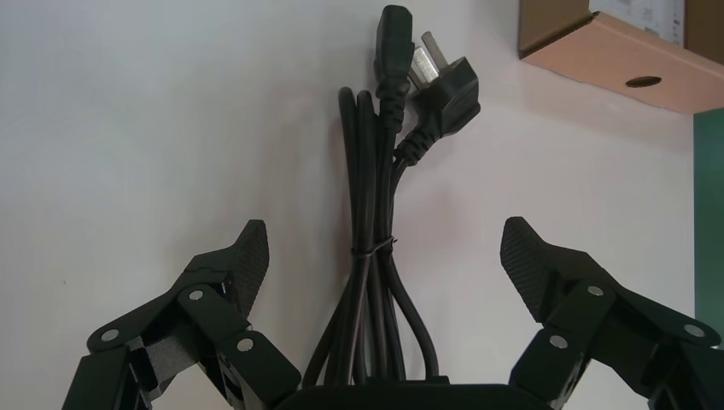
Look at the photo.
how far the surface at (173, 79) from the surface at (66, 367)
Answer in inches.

around 5.1 inches

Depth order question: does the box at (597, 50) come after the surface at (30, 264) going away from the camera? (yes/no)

yes

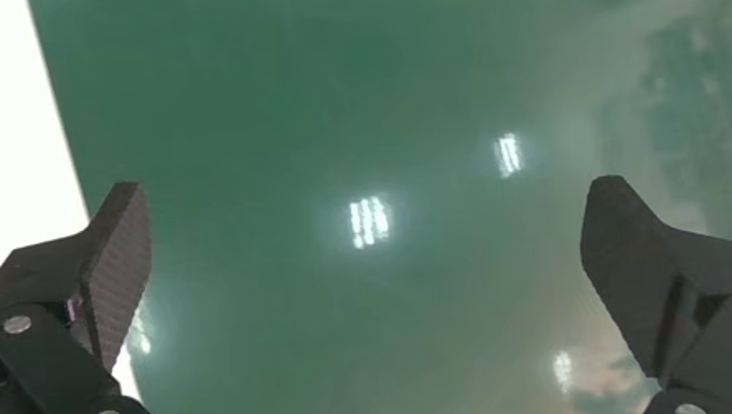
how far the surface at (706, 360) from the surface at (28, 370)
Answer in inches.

around 3.4 inches

